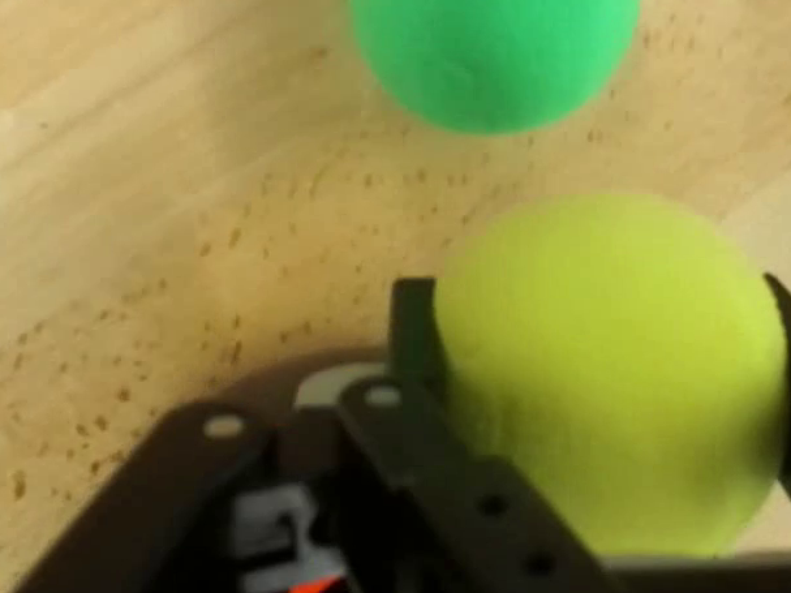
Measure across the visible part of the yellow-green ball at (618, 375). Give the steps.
Real size ≈ 4.9 cm
Edge pixels: (450, 375), (785, 375)
Apparent size = 785 - 450 = 335 px
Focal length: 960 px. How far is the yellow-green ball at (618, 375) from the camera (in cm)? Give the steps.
Depth = focal length · real size / apparent size = 960 · 4.9 / 335 = 14.0 cm
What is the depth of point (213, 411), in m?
0.120
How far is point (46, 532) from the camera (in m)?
0.244
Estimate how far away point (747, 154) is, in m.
0.273
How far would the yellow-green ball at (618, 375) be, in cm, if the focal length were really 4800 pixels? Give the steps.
Depth = focal length · real size / apparent size = 4800 · 4.9 / 335 = 70.2 cm
